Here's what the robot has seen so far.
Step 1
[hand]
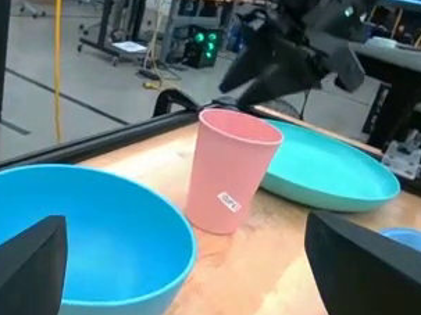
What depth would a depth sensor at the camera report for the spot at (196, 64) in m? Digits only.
4.904

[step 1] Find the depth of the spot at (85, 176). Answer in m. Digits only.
0.342

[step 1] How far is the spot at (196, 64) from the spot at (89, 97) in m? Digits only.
1.834

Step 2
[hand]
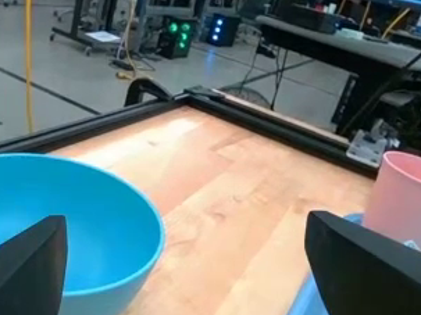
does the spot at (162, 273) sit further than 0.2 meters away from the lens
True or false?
true

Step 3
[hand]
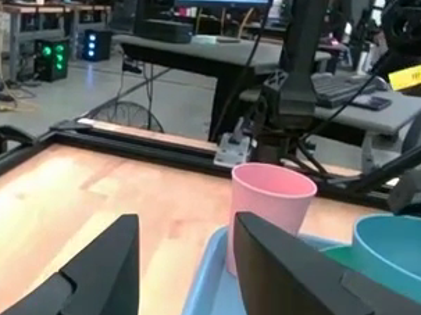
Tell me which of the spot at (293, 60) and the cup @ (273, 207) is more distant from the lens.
spot at (293, 60)

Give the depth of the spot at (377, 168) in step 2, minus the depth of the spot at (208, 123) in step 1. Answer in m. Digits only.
0.280

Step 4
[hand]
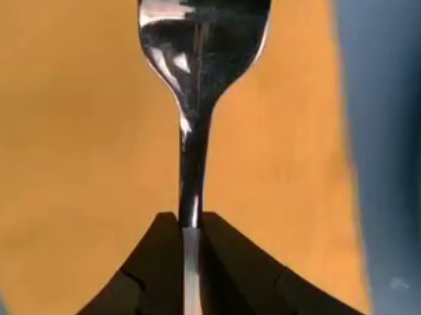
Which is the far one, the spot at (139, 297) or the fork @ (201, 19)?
fork @ (201, 19)

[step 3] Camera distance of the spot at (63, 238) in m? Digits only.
0.492

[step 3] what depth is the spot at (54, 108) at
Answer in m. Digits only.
3.934

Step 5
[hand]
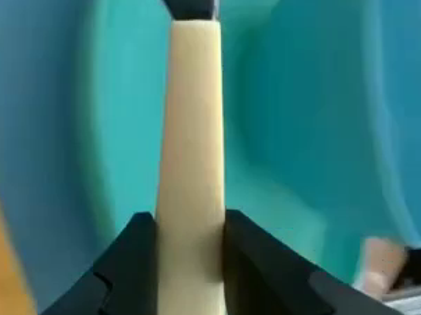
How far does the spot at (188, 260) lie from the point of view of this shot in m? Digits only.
0.096

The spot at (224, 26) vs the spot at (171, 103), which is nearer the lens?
spot at (171, 103)

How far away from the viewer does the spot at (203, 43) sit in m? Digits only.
0.103

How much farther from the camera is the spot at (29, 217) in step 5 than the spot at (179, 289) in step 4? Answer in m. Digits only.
0.079

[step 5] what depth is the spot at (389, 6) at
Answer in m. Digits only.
0.246

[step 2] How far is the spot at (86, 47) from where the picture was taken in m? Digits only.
4.365

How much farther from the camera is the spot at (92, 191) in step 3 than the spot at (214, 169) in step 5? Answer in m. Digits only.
0.518

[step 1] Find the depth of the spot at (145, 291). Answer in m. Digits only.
0.307

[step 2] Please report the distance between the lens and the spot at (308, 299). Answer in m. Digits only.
0.371

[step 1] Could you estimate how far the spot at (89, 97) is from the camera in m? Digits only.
3.329

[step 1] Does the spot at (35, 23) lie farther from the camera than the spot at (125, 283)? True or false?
true

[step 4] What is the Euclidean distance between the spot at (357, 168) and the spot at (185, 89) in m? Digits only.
0.118

